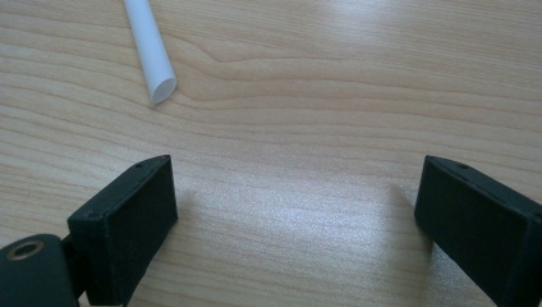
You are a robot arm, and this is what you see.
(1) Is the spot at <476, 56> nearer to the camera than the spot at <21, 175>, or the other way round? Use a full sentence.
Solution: From the camera's viewpoint, the closer of the spot at <21, 175> and the spot at <476, 56> is the spot at <21, 175>.
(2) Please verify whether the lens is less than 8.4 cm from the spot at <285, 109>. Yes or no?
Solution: no
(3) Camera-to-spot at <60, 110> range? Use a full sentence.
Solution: The spot at <60, 110> appears at a camera distance of 12.2 cm.
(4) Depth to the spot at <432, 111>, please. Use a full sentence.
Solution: The spot at <432, 111> is at a depth of 12.1 cm.
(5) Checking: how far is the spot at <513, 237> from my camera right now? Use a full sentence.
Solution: The distance between the lens and the spot at <513, 237> is 5.5 cm.
